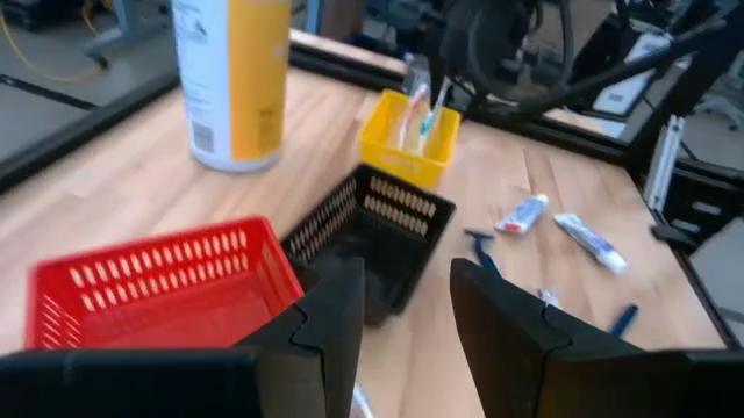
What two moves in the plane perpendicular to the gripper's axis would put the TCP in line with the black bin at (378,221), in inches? 0.3 inches left, then 3.8 inches down
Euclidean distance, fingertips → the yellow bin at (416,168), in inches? 13.5 inches
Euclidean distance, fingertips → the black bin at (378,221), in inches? 12.2 inches
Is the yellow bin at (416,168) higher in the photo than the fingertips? yes
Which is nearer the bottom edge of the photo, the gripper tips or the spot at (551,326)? the spot at (551,326)
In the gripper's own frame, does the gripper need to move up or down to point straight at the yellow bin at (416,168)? down
